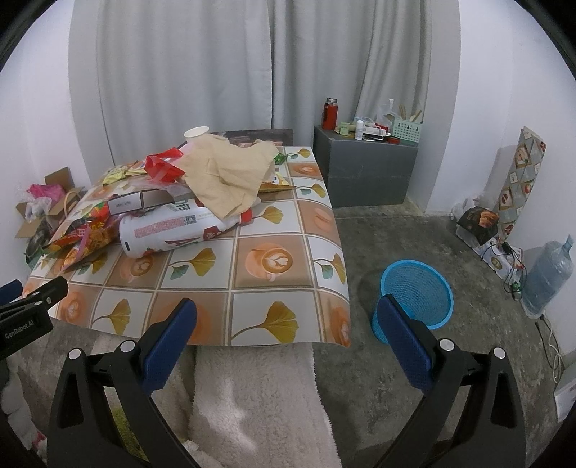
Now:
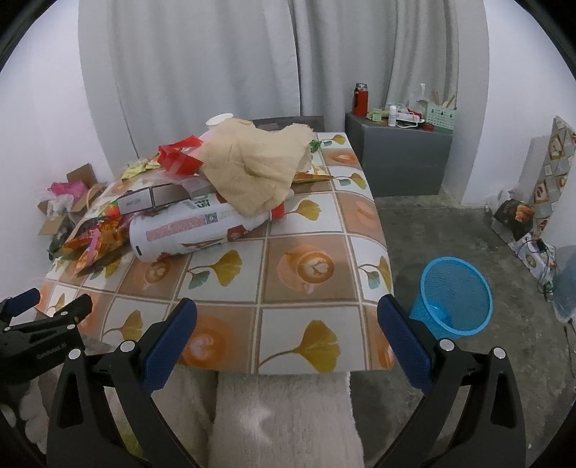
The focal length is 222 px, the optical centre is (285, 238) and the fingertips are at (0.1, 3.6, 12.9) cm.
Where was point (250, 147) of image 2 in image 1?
[224, 160]
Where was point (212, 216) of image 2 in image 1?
[191, 218]
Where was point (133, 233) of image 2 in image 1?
[122, 231]
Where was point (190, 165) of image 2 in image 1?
[174, 173]
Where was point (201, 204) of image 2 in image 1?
[182, 207]
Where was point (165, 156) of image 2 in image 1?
[152, 165]
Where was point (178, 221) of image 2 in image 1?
[162, 221]
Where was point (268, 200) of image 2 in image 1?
[238, 205]
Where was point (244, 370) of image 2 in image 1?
[219, 343]
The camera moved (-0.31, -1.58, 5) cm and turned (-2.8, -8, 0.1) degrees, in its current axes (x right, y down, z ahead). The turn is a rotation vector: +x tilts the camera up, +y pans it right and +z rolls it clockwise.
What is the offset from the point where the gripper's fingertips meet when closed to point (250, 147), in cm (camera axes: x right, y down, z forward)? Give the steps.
Match in image 1: (224, 160)
Lens distortion: small
Corrected for the turn = (224, 160) rotated by (2.8, 8, -0.1) degrees = (255, 150)
Parallax in x = 255 − 250 = 5 px, too small to triangulate
Depth by eye ≈ 24.6 cm
Right of the camera ≈ -4.2 cm
Down from the camera ≈ -10.8 cm
Offset = (right, down, depth) − fingertips = (-4.2, -10.8, 24.6) − (0.1, 3.6, 12.9) = (-4.3, -14.4, 11.7) cm
Between the fingers? no
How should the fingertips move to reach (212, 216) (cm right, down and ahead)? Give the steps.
Match in image 1: (191, 218)
Lens distortion: too large to triangulate
Depth by eye ≈ 24.2 cm
Right of the camera ≈ -8.3 cm
Down from the camera ≈ -2.4 cm
Offset = (right, down, depth) − fingertips = (-8.3, -2.4, 24.2) − (0.1, 3.6, 12.9) = (-8.4, -6.0, 11.3) cm
Between the fingers? no
